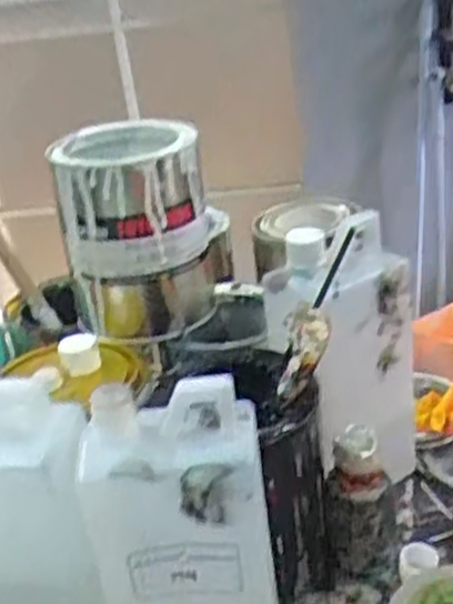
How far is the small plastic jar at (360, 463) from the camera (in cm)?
56.5
